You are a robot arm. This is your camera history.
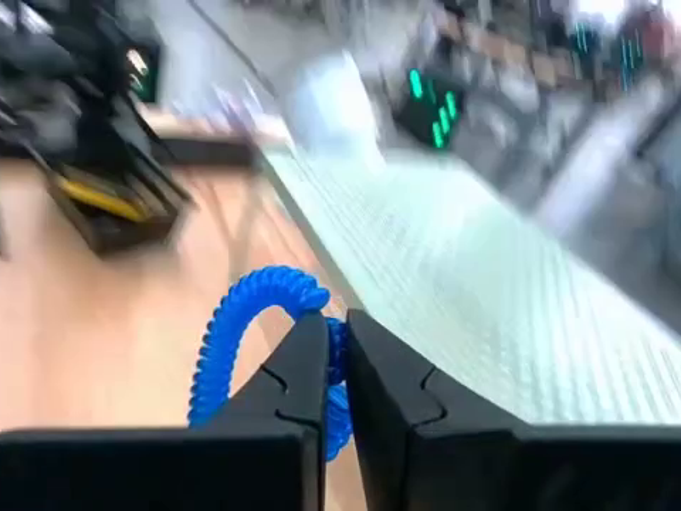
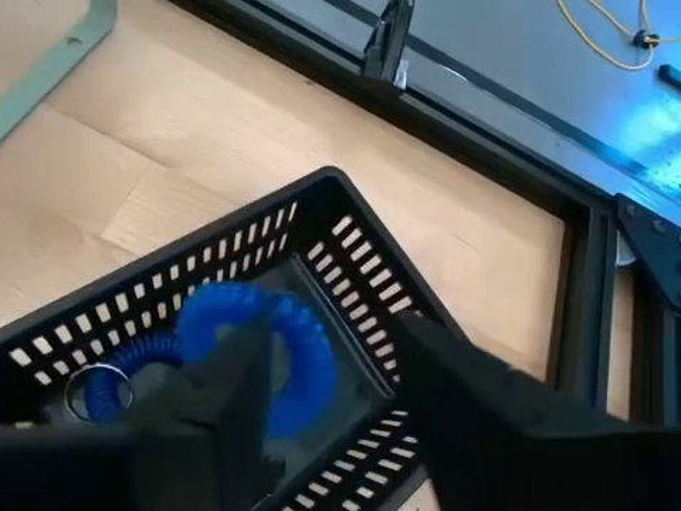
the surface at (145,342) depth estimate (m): 0.18
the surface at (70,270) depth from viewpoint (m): 0.19
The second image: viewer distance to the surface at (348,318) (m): 0.22
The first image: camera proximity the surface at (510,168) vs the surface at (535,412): surface at (535,412)
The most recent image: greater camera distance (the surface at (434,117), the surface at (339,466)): surface at (434,117)
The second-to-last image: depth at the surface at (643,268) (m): 3.19
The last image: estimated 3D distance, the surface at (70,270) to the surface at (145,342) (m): 0.05
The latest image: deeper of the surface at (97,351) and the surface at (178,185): surface at (178,185)
